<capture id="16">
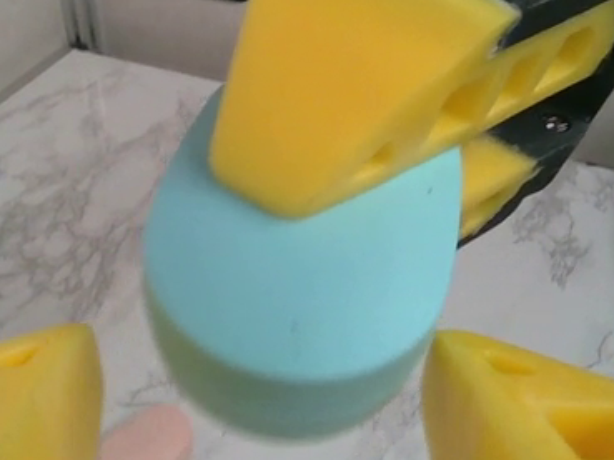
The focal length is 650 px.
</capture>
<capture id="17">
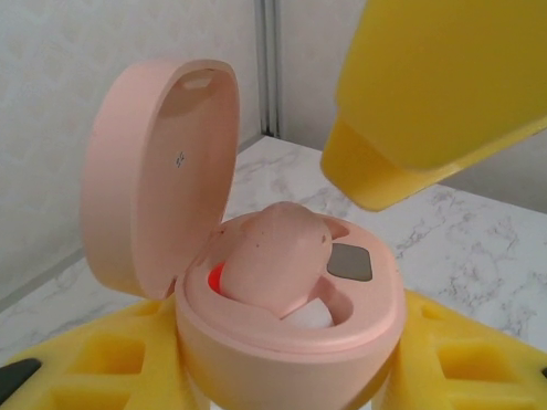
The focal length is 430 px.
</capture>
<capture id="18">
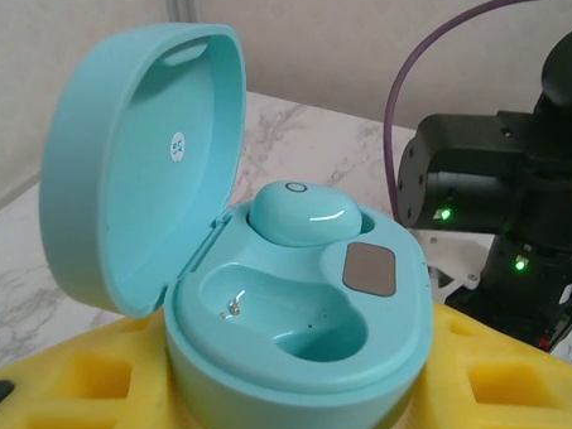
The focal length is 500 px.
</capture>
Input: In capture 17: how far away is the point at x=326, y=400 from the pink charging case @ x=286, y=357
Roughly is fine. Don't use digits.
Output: One centimetre
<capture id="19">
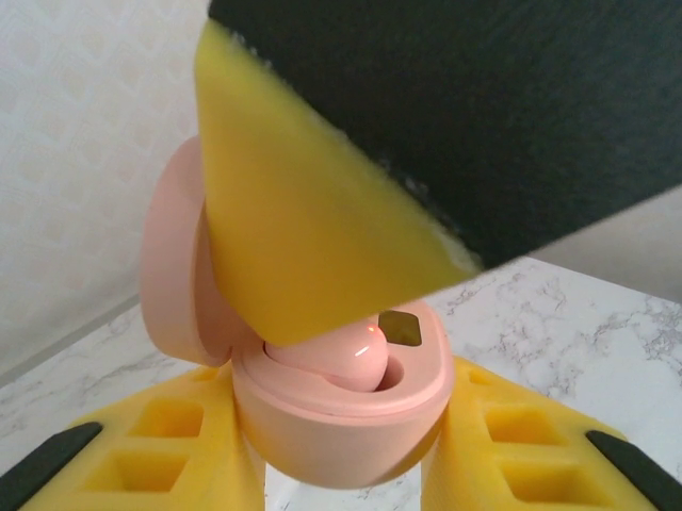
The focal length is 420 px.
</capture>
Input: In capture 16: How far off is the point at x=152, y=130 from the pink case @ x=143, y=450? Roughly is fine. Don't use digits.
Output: Thirty-seven centimetres
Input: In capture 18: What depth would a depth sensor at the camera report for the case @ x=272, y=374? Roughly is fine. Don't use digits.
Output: Seven centimetres
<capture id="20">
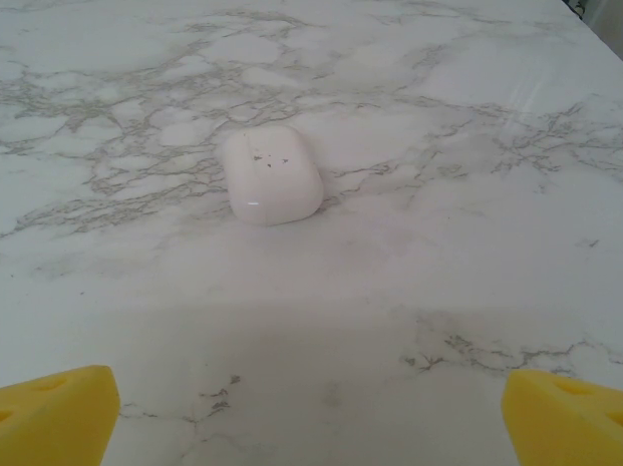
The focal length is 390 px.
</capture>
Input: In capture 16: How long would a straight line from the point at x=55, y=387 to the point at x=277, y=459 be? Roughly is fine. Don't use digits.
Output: Thirty-eight centimetres
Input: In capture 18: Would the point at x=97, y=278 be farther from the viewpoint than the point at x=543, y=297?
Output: No
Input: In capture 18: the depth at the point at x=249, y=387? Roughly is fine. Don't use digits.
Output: Seven centimetres
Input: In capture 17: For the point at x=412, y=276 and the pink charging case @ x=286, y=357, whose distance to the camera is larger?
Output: The point at x=412, y=276
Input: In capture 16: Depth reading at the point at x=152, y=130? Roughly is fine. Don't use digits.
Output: Sixty-nine centimetres
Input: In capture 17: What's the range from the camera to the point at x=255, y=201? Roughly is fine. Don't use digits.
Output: Sixty-six centimetres
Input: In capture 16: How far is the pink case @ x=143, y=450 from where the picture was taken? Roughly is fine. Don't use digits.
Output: Forty-one centimetres
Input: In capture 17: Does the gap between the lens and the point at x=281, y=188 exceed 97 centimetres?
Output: No
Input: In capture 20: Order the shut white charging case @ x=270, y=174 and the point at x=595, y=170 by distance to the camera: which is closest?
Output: The shut white charging case @ x=270, y=174
